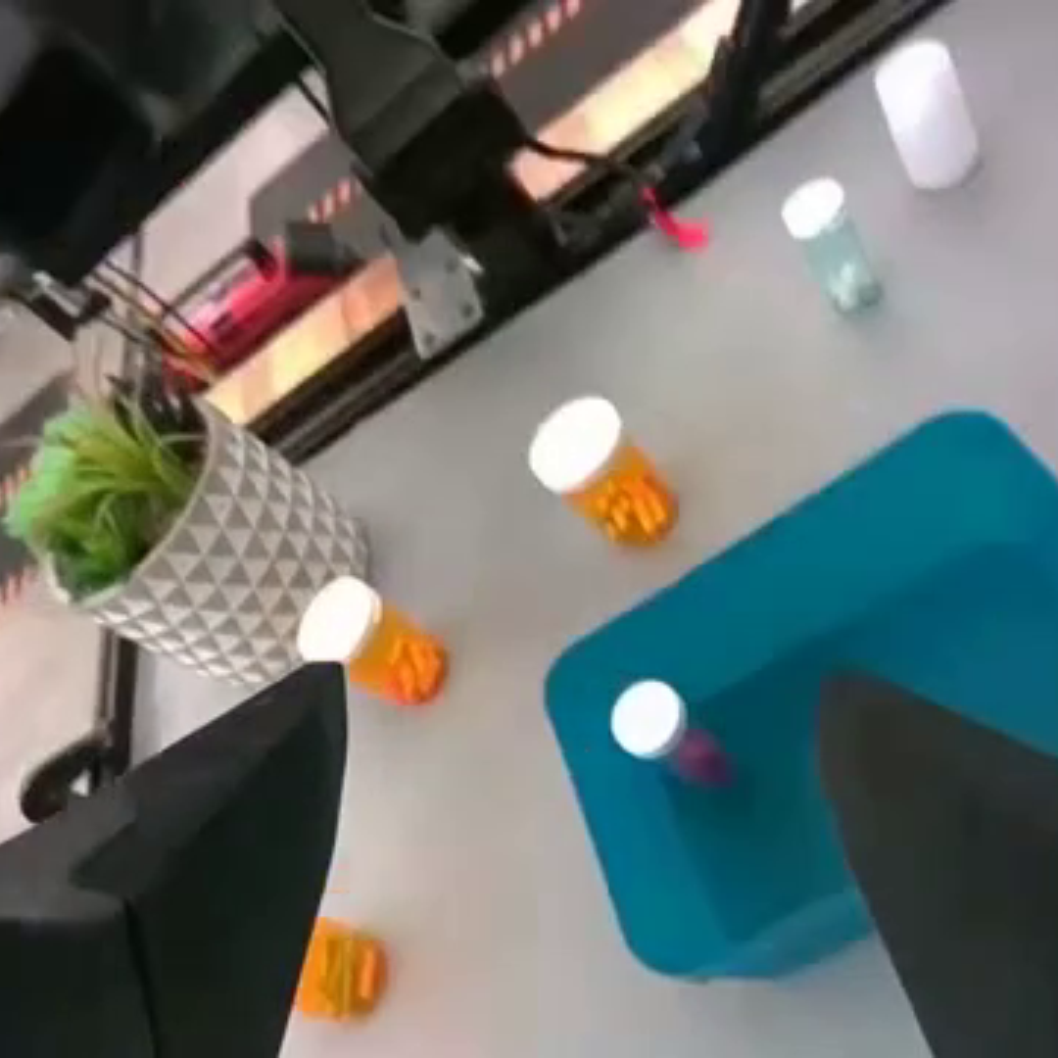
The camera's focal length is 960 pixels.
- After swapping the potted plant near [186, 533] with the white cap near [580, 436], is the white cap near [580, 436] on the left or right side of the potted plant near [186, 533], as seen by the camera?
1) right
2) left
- 2
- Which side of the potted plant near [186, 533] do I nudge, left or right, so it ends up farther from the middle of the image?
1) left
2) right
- 2
